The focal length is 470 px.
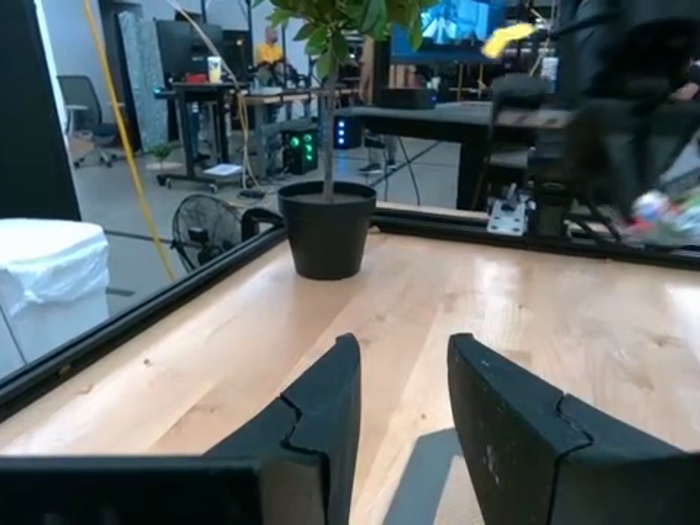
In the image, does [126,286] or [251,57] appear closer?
[126,286]

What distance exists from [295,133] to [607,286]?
4.570 m

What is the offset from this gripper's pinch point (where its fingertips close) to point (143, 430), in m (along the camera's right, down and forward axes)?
(-0.153, 0.095, 0.213)

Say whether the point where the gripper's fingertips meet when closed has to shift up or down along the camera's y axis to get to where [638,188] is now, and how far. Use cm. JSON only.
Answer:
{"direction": "up", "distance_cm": 6.5}

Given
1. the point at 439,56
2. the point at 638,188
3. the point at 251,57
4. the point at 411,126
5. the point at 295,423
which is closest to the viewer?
the point at 295,423

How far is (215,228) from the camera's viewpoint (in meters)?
1.965

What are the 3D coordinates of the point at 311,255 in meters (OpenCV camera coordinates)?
(-0.044, -0.007, 0.546)

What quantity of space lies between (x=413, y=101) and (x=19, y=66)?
5.661ft

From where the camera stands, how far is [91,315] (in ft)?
4.833

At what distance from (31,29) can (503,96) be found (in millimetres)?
2338

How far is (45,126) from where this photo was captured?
6.826ft

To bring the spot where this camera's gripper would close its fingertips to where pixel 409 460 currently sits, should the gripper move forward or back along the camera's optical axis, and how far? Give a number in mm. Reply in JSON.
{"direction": "forward", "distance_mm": 190}

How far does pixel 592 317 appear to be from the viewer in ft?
1.578

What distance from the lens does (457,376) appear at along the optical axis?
0.094 meters

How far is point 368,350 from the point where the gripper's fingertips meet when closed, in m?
0.316

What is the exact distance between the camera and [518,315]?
48.4cm

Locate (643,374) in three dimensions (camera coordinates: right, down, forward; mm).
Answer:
(246, 93, 388)

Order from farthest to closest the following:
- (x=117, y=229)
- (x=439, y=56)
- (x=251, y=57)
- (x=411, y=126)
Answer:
1. (x=251, y=57)
2. (x=117, y=229)
3. (x=439, y=56)
4. (x=411, y=126)

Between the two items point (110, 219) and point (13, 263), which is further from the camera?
point (110, 219)

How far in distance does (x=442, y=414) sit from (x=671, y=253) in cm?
46.4

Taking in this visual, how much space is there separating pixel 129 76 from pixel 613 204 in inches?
186.15

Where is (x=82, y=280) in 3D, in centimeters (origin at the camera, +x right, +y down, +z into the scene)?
(-79.9, 5.5, 141.2)

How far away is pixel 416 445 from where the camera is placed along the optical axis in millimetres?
311

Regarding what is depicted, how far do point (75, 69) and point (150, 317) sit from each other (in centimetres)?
505.6

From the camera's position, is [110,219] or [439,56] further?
[110,219]

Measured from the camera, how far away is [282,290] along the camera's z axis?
53.6 cm

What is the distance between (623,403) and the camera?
0.353m
